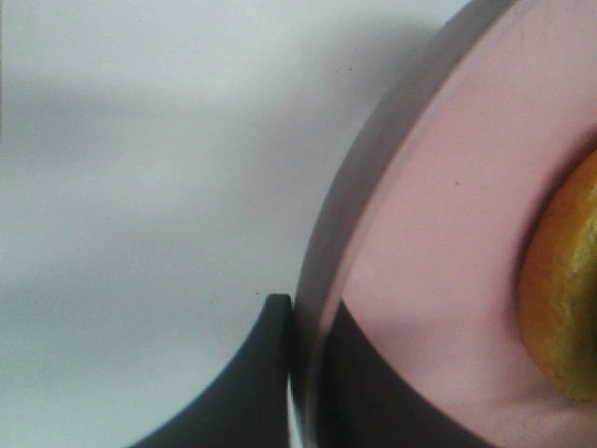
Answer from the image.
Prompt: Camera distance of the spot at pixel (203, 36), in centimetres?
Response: Close to 18.2 cm.

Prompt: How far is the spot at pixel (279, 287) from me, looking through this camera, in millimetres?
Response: Around 252 mm.

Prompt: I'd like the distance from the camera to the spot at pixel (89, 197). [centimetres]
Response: The camera is 18.4 cm from the spot at pixel (89, 197).

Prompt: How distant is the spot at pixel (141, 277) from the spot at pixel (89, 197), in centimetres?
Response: 4.5 cm or so.

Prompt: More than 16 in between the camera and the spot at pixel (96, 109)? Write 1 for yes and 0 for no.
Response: 0

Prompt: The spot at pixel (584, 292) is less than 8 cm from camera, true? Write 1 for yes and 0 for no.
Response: 0

